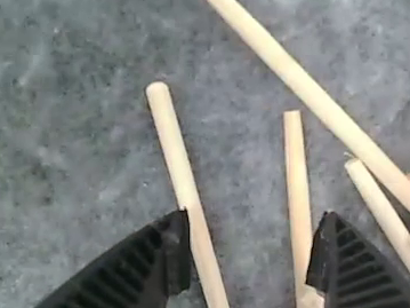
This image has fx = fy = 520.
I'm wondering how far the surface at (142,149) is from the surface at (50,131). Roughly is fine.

24 millimeters.

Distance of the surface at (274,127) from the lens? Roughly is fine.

144 millimeters.

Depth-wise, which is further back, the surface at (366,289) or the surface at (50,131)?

The surface at (50,131).

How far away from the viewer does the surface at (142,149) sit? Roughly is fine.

141 millimeters.

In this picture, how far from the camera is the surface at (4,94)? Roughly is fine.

135 millimeters.

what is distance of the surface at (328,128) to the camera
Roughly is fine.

146 millimeters.

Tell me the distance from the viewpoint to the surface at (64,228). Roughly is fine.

141 millimeters.

